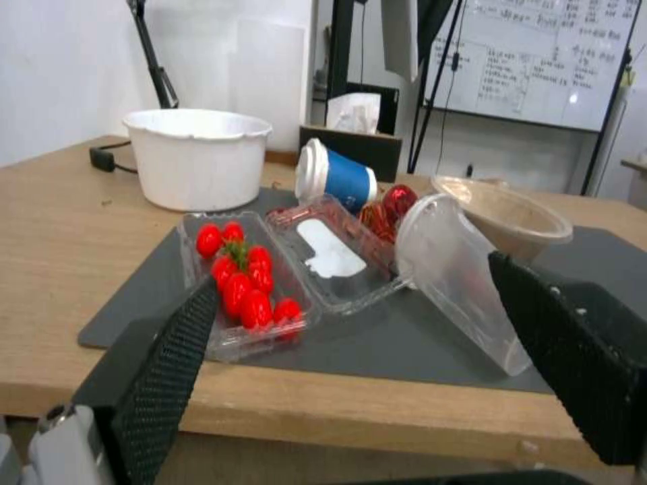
### Checking: how far is the spot at (370, 397) from my camera right now? Report lengths in inches. Reply in plain English.
9.6 in.

### What depth does the camera see the spot at (528, 147) at? Report lengths in inches. Reply in plain English.
Estimated at 116.7 in.

### Can you estimate how far the spot at (100, 91) is from the spot at (70, 49)? Report lengths in inches. Reply in plain English.
Roughly 3.5 in in a straight line.

